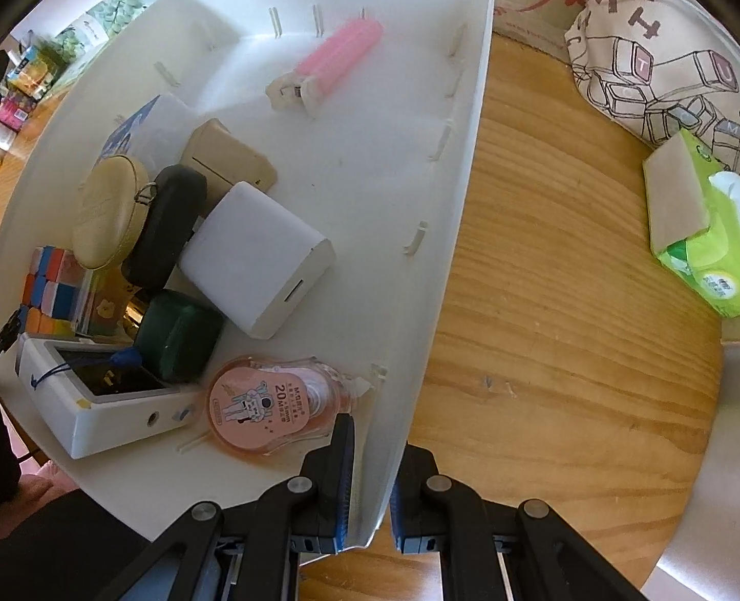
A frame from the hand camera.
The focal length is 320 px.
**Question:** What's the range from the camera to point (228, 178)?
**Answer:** 0.146 metres

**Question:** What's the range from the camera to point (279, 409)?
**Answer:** 0.119 metres

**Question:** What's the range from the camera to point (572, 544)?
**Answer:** 0.042 metres

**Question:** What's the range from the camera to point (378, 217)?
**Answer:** 0.154 metres

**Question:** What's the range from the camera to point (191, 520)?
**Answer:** 0.050 metres

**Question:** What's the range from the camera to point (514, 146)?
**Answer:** 0.202 metres

